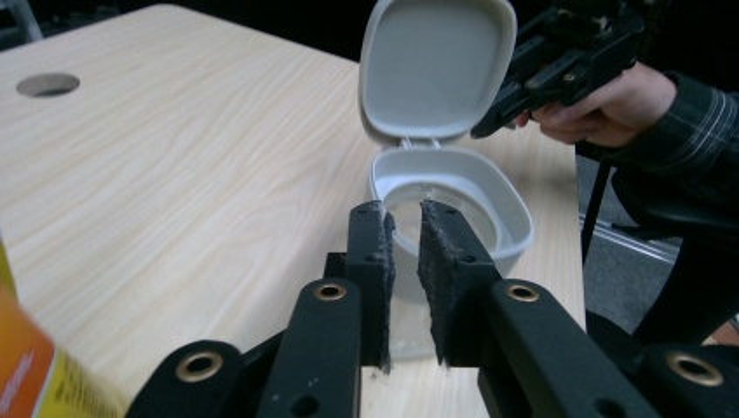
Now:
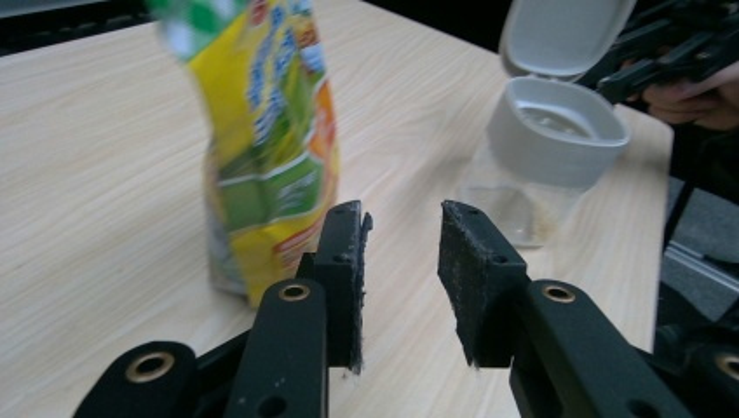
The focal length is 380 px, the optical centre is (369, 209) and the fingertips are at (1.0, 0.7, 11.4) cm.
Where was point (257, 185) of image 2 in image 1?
out of view
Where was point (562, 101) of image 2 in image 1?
[447, 168]
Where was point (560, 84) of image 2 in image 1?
[441, 148]
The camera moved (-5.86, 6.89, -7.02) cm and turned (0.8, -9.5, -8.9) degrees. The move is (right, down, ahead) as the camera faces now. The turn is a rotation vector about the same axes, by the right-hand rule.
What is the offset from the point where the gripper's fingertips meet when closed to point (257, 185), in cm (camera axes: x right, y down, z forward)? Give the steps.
Same point in image 1: out of view, so can't triangulate
Estimated depth ≈ 12.3 cm
Right of the camera = (x - centre x) · depth / focal length = (257 - 369) · 12.3 / 380 = -3.6 cm
Down from the camera = (y - centre y) · depth / focal length = (185 - 209) · 12.3 / 380 = -0.8 cm
From the fingertips = (right, down, depth) - fingertips = (-3.6, -0.8, 12.3) - (1.0, 0.7, 11.4) = (-4.6, -1.5, 0.9) cm
Is that point where the fingertips would close? maybe
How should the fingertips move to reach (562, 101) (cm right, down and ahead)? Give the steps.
Same point in image 1: (447, 168)
Lens distortion: small
Corrected for the turn = (447, 168) rotated by (-0.8, 9.5, 8.9) degrees = (521, 190)
Shift in y = 190 - 101 = 89 px
Pixels from centre = 190 - 209 = -19 px
Depth = (focal length · move down - pixels from centre · move ahead) / shift = (380 · 6.89 - (-19) · (-7.02)) / 89 = (2618.2 - 133.38) / 89 = 2484.82 / 89 = 27.9 cm
Right of the camera = (x - centre x) · depth / focal length = (562 - 369) · 27.9 / 380 = 14.2 cm
Down from the camera = (y - centre y) · depth / focal length = (101 - 209) · 27.9 / 380 = -7.9 cm
From the fingertips = (right, down, depth) - fingertips = (14.2, -7.9, 27.9) - (1.0, 0.7, 11.4) = (13.2, -8.6, 16.5) cm
Is that point where the fingertips would close? no
